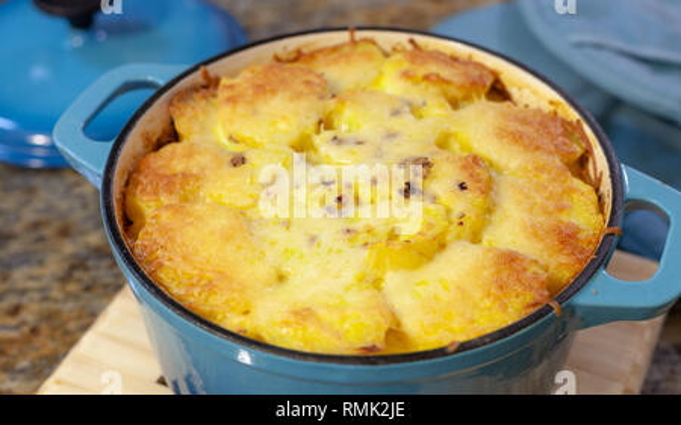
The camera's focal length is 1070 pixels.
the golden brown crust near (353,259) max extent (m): 0.220
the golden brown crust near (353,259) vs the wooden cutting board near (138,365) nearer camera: golden brown crust
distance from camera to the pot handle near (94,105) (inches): 21.6
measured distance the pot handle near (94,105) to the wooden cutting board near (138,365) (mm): 136
